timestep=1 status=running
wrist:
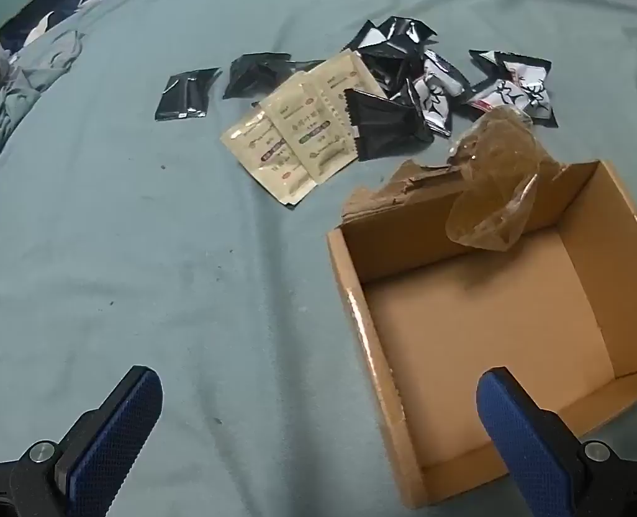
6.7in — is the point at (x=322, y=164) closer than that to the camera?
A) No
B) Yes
A)

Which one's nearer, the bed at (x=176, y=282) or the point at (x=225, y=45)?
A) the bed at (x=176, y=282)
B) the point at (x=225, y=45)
A)

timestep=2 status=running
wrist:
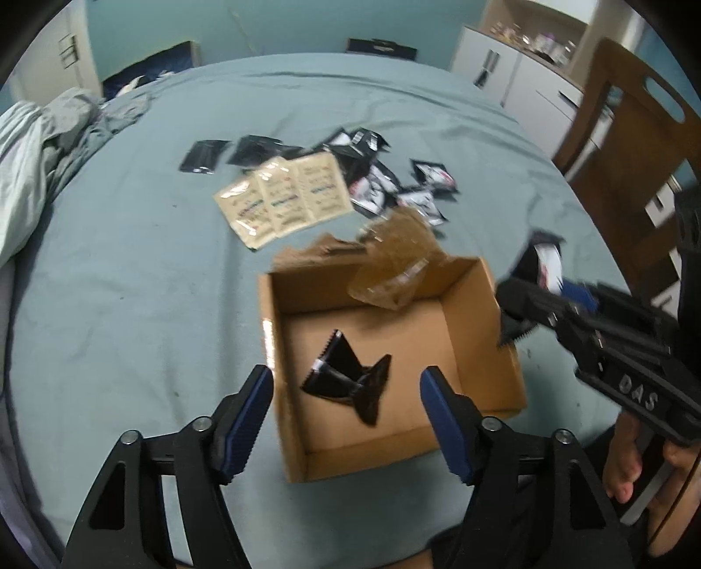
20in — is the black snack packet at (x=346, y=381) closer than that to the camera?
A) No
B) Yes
B)

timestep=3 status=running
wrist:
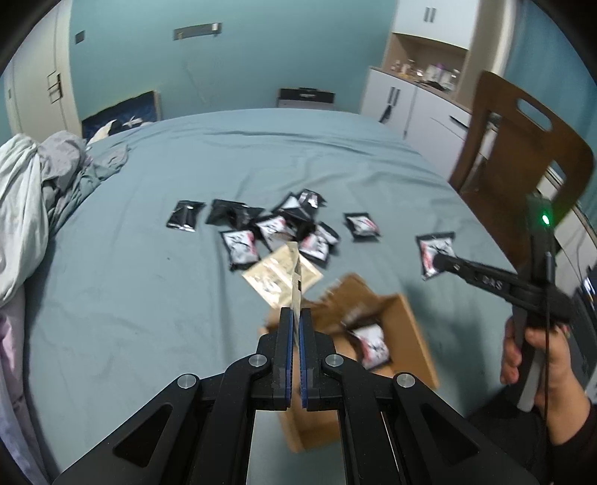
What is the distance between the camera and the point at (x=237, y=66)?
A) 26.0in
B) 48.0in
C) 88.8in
B)

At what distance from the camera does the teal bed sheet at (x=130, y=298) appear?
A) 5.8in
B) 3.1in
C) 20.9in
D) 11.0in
D)

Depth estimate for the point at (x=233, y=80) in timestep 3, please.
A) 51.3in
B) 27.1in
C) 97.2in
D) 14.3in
A)

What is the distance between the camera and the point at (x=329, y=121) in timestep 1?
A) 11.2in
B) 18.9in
A)

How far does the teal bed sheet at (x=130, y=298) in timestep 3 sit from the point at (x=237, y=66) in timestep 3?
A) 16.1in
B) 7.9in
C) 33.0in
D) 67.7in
D)

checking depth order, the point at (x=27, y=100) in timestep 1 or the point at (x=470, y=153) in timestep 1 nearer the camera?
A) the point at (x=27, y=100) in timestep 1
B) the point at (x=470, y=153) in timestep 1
B)

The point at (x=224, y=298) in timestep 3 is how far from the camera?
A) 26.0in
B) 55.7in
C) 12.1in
C)

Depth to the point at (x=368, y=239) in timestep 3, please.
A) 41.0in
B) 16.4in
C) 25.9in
B)

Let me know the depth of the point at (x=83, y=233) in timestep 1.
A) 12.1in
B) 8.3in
A)

